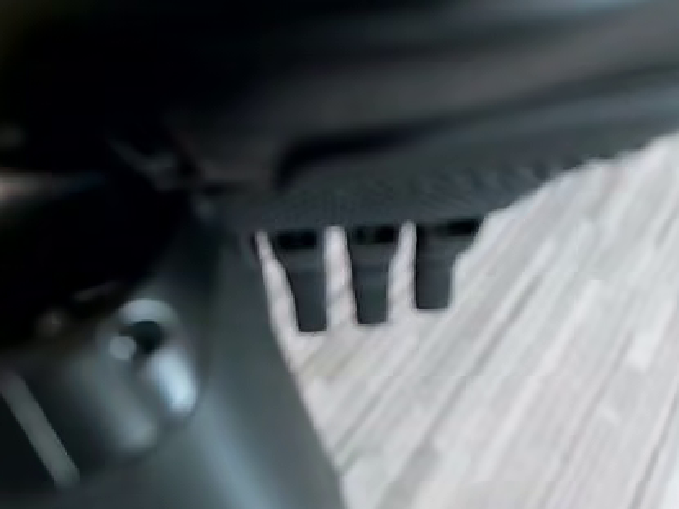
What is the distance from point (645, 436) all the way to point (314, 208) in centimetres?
70.4

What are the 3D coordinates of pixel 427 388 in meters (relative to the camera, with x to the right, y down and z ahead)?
(0.105, 0.160, 0.578)

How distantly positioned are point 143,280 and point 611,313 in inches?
29.01

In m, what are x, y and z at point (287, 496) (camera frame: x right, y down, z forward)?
(-0.008, 0.035, 0.072)

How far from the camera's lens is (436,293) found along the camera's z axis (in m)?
0.143

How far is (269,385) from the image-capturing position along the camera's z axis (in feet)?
0.243

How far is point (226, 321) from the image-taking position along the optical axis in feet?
0.220

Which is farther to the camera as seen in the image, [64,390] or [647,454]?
[647,454]

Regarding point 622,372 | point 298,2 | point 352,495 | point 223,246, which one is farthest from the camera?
point 622,372

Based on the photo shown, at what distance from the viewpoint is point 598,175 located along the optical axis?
30.16 inches

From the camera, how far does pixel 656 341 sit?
665 mm

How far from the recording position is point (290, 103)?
5.3cm

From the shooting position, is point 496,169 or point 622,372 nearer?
point 496,169

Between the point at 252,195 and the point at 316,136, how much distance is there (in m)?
0.014

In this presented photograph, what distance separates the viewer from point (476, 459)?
0.553m

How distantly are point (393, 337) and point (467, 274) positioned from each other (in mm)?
140

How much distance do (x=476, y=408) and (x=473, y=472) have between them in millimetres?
71

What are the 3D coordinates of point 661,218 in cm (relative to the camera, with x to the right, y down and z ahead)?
(51.1, -5.7, 75.8)

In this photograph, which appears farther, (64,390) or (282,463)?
(282,463)

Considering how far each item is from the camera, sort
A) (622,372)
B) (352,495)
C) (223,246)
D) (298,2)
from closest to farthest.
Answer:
1. (298,2)
2. (223,246)
3. (352,495)
4. (622,372)

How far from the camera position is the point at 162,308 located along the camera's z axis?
58 mm

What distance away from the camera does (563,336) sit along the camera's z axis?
639 millimetres

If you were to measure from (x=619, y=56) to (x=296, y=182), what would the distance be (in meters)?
0.038
